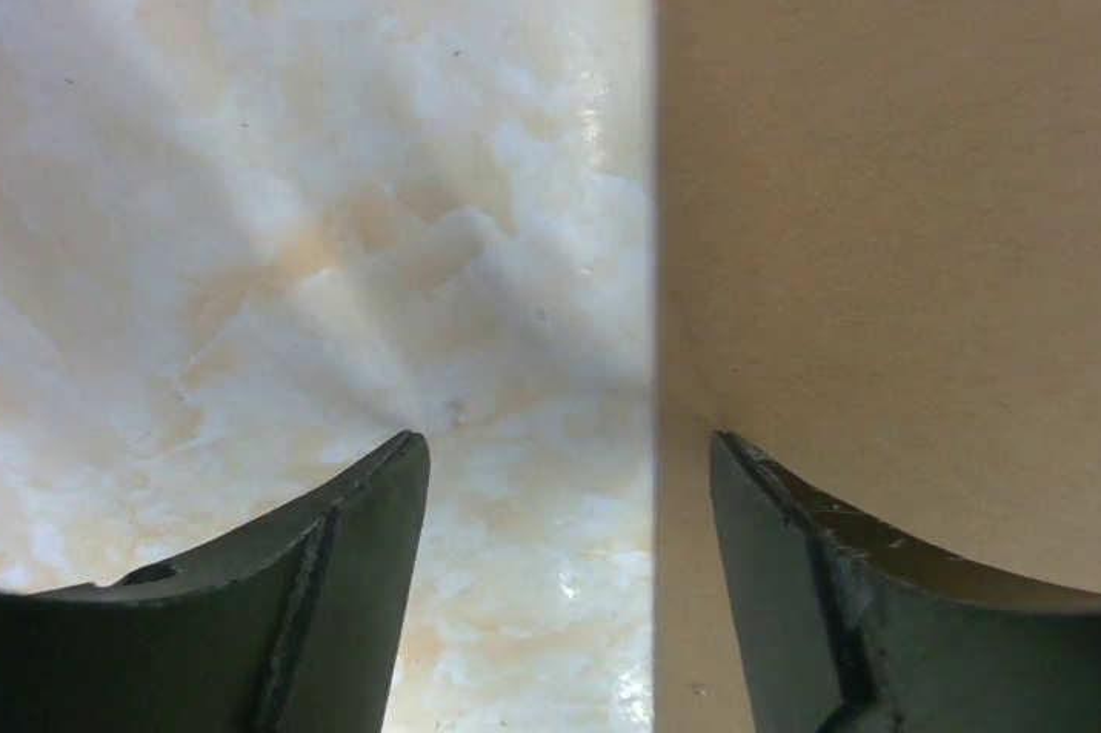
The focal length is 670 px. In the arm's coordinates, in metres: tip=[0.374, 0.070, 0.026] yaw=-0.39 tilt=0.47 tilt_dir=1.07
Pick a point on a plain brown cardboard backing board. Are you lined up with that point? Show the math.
Plain brown cardboard backing board: at (934, 188)
Where the gripper would land: (564, 427)
Error right in the image ≈ 0.079 m
Error up in the image ≈ 0.056 m
Image right, in the arm's axes = (cos(yaw), sin(yaw)) = (cos(-0.39), sin(-0.39)) = (0.925, -0.380)
Image up, in the arm's axes = (-sin(yaw), cos(yaw)) = (0.380, 0.925)
Move = error right × image right + error up × image up = 0.079 × (0.925, -0.380) + 0.056 × (0.380, 0.925) = (0.094, 0.022) m
New position = tip + move = (0.374, 0.070) + (0.094, 0.022) = (0.468, 0.092) m
Distance to move = √(0.094² + 0.022²) = 0.097 m
Lined up (within 0.02 m)? 0.097 ≥ 0.02, so no
